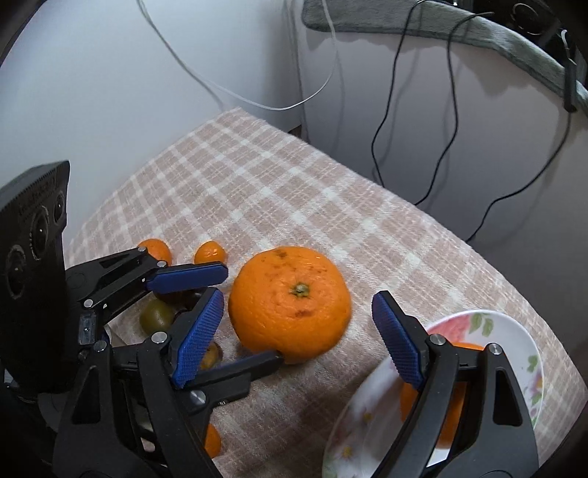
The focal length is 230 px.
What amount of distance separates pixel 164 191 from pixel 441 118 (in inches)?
15.73

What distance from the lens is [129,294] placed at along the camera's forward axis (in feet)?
0.365

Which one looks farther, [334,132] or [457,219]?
[334,132]

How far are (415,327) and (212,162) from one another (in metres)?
0.275

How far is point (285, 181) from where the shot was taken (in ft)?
0.748

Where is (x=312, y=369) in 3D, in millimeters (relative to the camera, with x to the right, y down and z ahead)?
(11, 95, 136)

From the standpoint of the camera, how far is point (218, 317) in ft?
0.343

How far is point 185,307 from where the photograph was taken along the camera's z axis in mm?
160

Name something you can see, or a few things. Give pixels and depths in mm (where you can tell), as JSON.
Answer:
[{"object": "flowered plate", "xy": [515, 331]}, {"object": "big orange", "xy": [290, 302], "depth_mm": 109}, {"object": "checked cloth", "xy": [279, 184], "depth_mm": 227}]

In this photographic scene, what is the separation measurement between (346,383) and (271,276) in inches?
3.70

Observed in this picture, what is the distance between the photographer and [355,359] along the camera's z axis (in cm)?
13.5

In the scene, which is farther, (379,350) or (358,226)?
(358,226)

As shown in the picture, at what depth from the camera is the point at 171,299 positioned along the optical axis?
0.521 feet

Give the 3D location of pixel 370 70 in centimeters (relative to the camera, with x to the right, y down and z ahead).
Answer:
(12.0, -26.1, 28.2)

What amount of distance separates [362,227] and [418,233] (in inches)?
2.05

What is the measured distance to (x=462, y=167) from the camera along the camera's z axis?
0.275 metres

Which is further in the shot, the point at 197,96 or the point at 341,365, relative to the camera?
the point at 197,96

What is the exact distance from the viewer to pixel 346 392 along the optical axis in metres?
0.124
